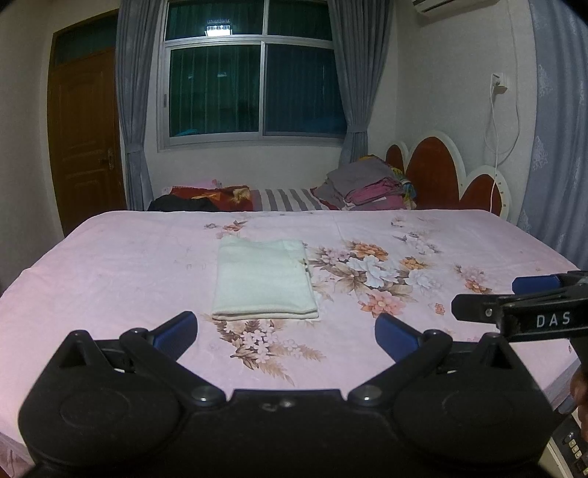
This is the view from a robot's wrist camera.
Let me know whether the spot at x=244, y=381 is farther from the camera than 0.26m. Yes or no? Yes.
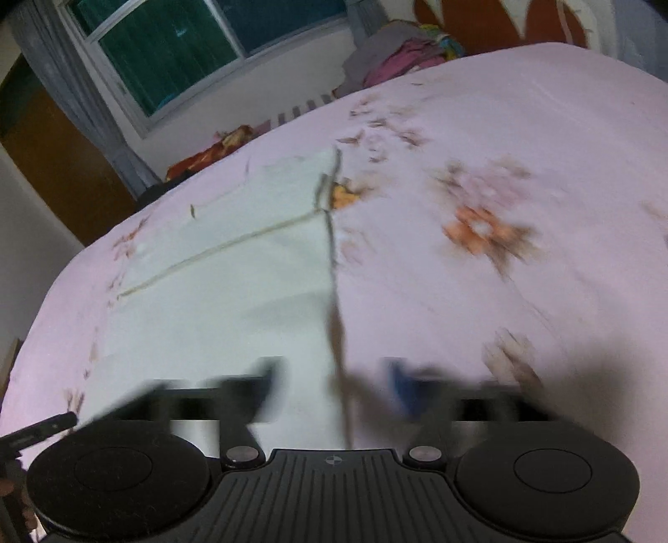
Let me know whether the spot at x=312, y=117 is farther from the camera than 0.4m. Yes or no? Yes.
